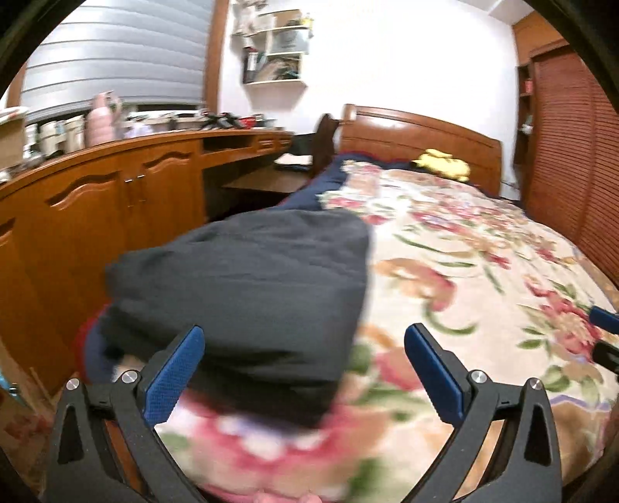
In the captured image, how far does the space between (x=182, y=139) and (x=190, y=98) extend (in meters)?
0.762

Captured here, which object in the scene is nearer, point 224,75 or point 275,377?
point 275,377

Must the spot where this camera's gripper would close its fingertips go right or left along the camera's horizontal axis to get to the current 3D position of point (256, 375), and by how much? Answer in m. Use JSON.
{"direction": "left", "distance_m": 0.029}

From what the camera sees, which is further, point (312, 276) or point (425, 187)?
point (425, 187)

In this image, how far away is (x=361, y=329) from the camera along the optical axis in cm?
25.0

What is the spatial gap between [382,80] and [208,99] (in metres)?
1.312

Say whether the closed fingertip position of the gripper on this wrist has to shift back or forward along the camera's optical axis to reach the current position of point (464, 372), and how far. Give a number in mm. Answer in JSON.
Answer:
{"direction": "back", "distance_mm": 64}

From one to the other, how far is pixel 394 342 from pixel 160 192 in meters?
0.818

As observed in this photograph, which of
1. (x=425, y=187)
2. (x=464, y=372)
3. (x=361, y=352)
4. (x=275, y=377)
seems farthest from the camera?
(x=425, y=187)

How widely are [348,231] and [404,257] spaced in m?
0.149

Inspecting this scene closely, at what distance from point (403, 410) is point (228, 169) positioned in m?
1.357

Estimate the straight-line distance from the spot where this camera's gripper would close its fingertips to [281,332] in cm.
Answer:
2.4

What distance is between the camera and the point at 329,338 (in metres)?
0.154

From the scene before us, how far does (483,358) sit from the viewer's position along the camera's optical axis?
0.673 feet

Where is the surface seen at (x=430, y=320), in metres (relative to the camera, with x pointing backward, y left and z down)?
(-0.265, -0.157, 0.073)

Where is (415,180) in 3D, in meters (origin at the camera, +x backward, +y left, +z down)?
(-1.254, -0.653, -0.479)

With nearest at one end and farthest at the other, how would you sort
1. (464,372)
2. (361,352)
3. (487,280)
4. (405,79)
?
(464,372) → (361,352) → (487,280) → (405,79)

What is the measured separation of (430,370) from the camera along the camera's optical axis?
0.081 meters

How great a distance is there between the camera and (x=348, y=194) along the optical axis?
2.689 feet

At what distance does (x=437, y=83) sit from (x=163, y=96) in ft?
6.369

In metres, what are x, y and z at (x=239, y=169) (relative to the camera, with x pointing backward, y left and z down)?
(-1.318, 0.382, -0.548)

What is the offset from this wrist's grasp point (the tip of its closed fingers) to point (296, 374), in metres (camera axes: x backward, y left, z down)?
(-0.003, 0.004, 0.032)

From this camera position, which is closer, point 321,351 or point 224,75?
point 321,351

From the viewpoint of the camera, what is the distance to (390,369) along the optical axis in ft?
0.657

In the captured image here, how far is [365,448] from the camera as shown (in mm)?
133

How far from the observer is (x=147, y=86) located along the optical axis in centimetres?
81.3

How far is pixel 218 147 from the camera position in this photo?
1044 mm
